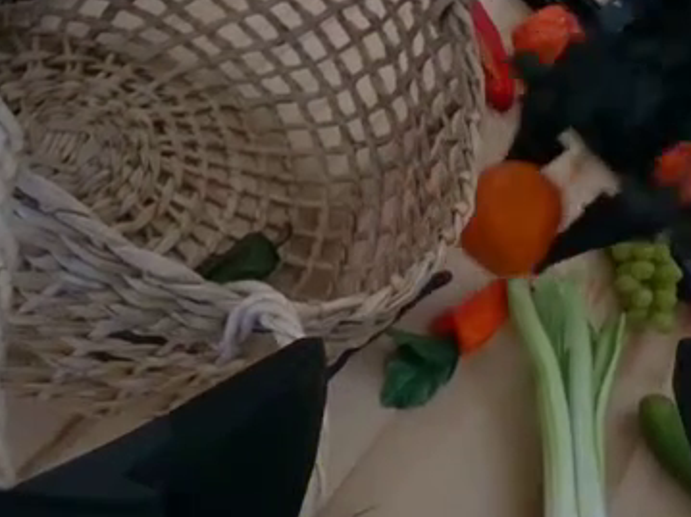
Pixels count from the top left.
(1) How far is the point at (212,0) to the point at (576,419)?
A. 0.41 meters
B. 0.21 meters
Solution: A
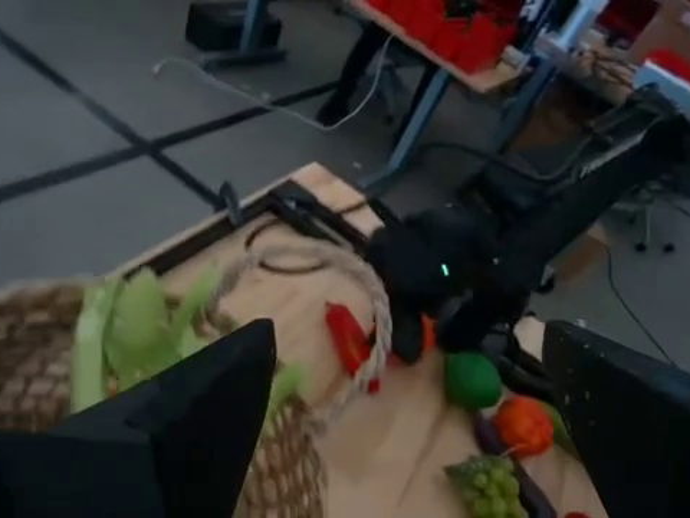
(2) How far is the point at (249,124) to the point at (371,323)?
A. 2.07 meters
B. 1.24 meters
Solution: A
